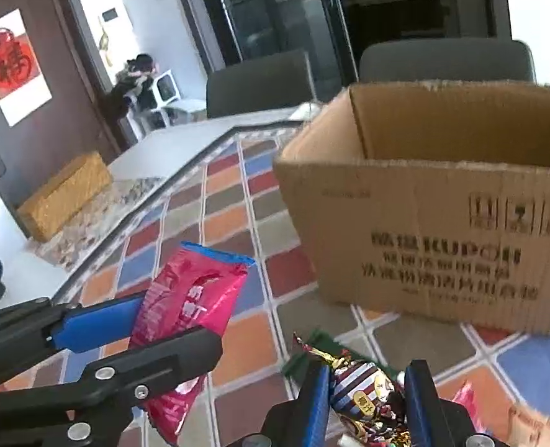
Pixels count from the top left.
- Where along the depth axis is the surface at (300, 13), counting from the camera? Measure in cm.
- ~164.2 centimeters
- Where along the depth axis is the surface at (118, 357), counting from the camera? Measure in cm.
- ~11.1 centimeters
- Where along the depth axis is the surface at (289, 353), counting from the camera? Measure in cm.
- ~31.8 centimeters
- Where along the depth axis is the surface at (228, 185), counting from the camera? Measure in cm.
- ~64.2 centimeters
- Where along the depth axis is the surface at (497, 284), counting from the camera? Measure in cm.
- ~22.1 centimeters
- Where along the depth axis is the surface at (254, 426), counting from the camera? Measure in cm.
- ~27.2 centimeters
